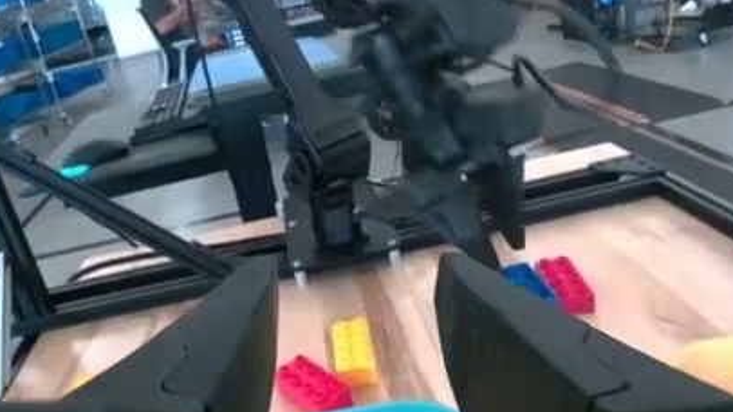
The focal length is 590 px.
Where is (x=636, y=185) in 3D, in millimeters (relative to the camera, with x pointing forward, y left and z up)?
(696, -303, 25)

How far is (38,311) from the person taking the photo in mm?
629

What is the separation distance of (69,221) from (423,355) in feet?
10.76

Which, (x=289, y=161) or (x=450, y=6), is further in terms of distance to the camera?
(x=289, y=161)

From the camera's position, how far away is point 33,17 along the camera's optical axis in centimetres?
439.9

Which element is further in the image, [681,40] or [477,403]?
[681,40]

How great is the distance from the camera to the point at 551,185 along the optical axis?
730 millimetres

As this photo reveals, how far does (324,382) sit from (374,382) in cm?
4.4

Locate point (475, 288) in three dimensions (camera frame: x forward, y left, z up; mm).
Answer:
(91, -16, -12)

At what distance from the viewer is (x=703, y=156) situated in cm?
265.4

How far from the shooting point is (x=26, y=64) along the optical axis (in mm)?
4479

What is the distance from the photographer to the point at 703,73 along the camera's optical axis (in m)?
3.65

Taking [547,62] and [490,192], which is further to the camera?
[547,62]

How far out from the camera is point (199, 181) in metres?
1.06

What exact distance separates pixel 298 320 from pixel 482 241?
0.21 m

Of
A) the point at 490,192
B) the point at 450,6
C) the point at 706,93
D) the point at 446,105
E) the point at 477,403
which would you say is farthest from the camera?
the point at 706,93

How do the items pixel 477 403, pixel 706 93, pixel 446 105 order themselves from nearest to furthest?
1. pixel 477 403
2. pixel 446 105
3. pixel 706 93

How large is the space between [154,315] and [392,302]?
0.27 meters

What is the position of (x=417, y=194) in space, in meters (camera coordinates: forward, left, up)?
(0.420, -0.035, 0.009)

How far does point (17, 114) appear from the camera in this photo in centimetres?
453.5

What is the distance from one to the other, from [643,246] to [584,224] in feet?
0.23

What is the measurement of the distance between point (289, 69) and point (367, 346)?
305mm

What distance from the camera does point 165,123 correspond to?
1067mm
